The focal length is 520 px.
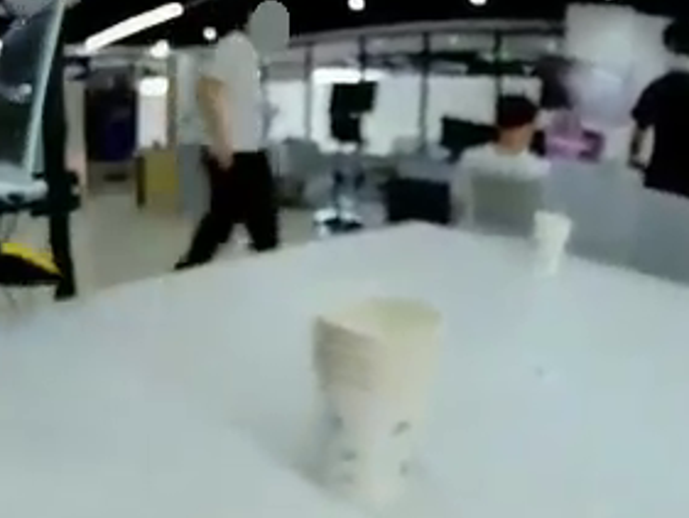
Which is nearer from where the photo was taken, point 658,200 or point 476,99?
point 658,200

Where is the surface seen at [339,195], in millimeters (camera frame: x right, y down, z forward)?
(-46, -701, 5701)

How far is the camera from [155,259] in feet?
12.494

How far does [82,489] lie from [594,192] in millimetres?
1053

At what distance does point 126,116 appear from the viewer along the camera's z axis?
5643 millimetres

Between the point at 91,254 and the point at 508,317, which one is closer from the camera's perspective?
the point at 508,317

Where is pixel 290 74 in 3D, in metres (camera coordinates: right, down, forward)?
(-0.602, -2.225, 5.977)

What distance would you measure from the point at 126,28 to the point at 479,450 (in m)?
6.441

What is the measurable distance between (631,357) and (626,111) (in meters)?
2.728

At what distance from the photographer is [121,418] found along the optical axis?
1.161ft

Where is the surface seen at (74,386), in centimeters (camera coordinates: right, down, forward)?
(-23.1, 10.7, 39.4)

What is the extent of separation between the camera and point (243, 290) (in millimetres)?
673

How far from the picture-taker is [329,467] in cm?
29.5

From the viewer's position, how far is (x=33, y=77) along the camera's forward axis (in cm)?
51.3

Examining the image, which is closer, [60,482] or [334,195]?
[60,482]

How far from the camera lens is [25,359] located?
432mm

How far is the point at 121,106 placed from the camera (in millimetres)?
5628

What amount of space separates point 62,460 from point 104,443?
0.115 feet

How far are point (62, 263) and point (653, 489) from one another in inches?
31.06

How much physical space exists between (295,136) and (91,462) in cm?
598.4

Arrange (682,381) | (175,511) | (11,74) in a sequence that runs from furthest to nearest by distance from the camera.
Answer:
(11,74) → (682,381) → (175,511)

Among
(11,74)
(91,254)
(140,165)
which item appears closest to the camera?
(11,74)

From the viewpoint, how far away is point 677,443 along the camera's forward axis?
0.350m
